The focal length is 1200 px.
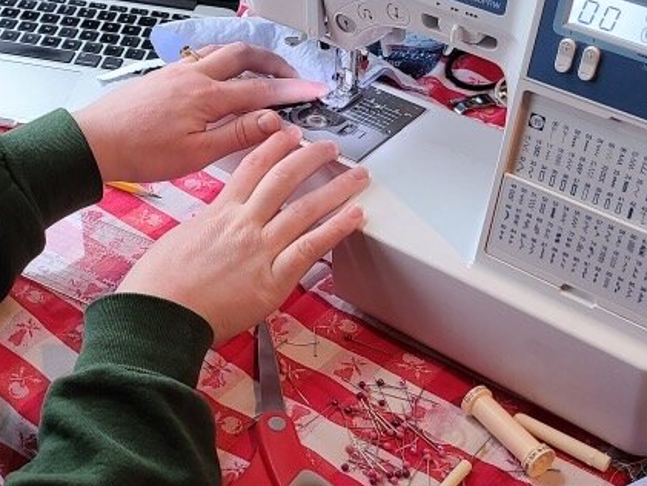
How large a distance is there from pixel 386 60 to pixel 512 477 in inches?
19.3

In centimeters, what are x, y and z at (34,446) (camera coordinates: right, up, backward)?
(-21, -15, -88)

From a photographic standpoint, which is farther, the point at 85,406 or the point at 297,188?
the point at 297,188

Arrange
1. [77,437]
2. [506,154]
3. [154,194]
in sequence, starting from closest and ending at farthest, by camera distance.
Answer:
[77,437]
[506,154]
[154,194]

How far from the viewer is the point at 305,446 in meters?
0.87

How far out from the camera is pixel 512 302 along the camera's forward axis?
34.9 inches

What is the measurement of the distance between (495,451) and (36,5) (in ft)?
2.50

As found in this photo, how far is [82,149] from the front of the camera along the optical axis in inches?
38.8

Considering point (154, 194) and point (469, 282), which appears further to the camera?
point (154, 194)

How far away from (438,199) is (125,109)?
0.28m

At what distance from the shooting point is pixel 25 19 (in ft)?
4.32

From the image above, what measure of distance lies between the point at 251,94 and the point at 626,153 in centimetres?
35

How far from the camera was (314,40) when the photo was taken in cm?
106

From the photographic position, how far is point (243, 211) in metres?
0.92

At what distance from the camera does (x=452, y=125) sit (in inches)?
40.4

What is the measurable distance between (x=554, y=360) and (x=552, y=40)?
230 mm

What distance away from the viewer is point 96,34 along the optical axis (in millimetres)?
1298

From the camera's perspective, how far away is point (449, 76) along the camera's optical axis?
4.09 feet

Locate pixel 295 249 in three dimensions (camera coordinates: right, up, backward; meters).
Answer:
(-0.02, 0.00, -0.91)

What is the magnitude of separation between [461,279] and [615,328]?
0.11 m

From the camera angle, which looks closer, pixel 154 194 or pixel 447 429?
pixel 447 429

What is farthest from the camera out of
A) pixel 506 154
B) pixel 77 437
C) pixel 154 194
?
pixel 154 194

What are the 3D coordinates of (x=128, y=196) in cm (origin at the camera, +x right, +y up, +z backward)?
(-18, 4, -108)
